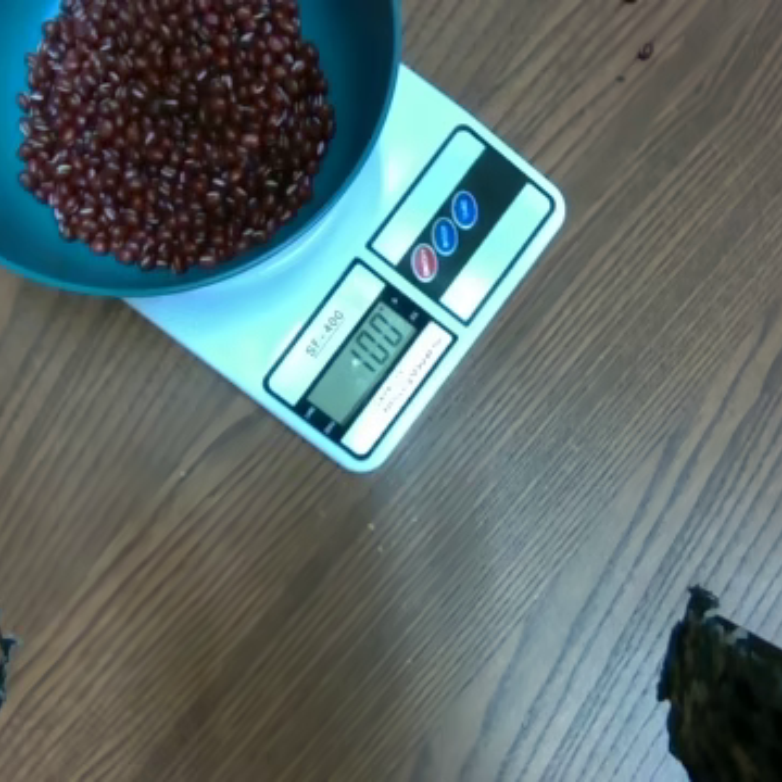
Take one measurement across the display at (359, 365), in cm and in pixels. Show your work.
Physical span ≈ 5.2 cm
Endpoints: (324, 413), (397, 316)
Apparent span = sqrt((397 - 324)^2 + (413 - 316)^2) = 121 px
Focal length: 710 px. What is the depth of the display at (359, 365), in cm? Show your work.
Depth = focal length * physical span / apparent span = 710 * 5.2 / 121 = 30.5 cm
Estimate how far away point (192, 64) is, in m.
0.271
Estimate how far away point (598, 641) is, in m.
0.314
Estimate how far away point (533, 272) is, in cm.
32.0
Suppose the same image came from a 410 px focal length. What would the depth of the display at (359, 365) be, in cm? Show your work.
Depth = focal length * physical span / apparent span = 410 * 5.2 / 121 = 17.6 cm
